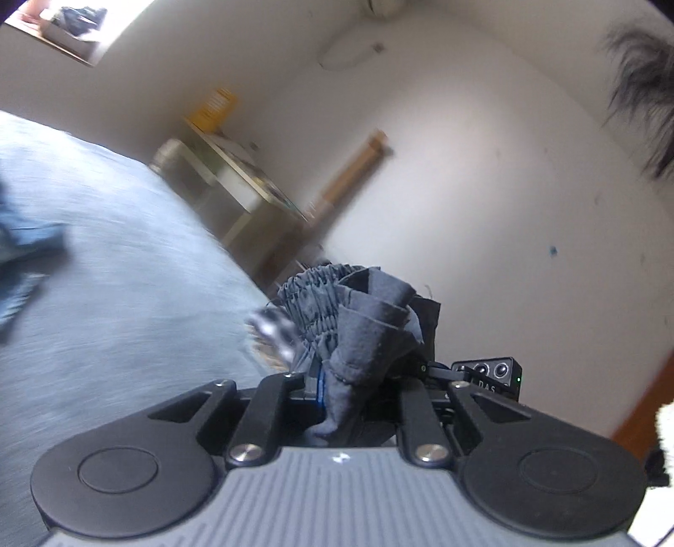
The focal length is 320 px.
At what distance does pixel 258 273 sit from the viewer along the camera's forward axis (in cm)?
174.2

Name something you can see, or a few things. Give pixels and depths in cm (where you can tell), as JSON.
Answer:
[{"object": "grey plush bed cover", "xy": [127, 261], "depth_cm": 46.2}, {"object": "gathered elastic waistband", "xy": [333, 303]}, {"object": "white wall", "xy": [485, 189], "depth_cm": 159.5}]

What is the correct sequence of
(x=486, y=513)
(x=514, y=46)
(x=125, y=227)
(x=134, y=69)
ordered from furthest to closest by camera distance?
(x=514, y=46) → (x=134, y=69) → (x=125, y=227) → (x=486, y=513)

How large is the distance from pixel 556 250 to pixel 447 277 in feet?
2.282

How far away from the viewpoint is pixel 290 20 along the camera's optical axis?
1474mm

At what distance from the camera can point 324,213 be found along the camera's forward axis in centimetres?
174.9

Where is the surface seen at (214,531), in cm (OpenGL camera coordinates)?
(-2.1, -4.1, -3.7)

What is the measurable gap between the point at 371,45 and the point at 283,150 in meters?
1.036

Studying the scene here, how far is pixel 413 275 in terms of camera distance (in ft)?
5.412

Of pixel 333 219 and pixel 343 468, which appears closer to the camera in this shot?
pixel 343 468

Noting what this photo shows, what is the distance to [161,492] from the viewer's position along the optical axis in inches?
1.65

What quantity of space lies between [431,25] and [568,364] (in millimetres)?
2509

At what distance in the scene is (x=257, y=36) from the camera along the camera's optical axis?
4.689 feet

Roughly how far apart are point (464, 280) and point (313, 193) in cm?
99.0

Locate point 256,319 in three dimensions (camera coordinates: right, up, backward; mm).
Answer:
(-155, -63, -556)

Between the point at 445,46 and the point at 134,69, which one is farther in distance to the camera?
the point at 445,46

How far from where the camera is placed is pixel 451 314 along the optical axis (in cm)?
160.1

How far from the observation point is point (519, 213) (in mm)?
1545
